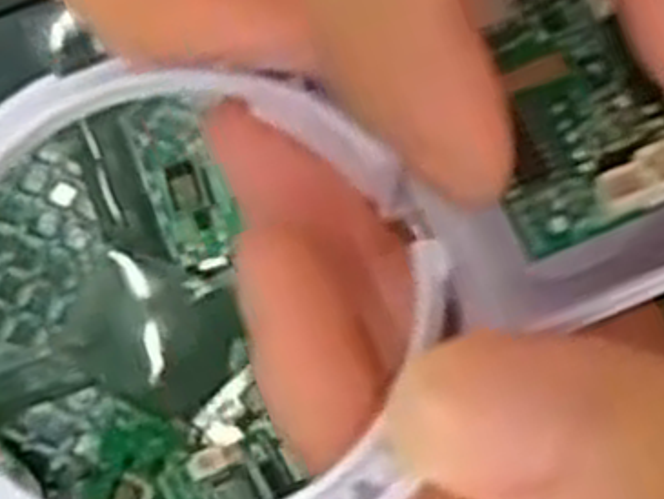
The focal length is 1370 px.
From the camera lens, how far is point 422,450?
0.139 metres

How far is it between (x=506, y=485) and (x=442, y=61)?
43 mm

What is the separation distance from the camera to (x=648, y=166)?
14.9 centimetres

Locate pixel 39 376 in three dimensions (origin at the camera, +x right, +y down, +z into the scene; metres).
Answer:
(-0.074, 0.032, 0.359)

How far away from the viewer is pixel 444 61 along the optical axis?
0.445ft

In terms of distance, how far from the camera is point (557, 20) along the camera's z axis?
16.0cm

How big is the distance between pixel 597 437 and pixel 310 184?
0.050m

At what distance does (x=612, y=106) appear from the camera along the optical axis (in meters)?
0.156

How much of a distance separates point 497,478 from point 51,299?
0.245 metres

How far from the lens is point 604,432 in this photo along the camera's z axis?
0.136 m

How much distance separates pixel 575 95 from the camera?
157 mm

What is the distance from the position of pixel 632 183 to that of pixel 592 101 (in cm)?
1.3

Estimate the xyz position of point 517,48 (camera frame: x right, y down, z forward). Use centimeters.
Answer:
(2.2, -2.4, 15.9)

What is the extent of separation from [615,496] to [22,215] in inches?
10.27

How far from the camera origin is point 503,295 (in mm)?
159

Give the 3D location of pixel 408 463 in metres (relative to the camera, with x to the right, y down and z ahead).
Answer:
(0.008, 0.022, 0.140)

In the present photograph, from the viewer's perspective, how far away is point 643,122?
0.156 metres

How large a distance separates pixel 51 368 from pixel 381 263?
208mm
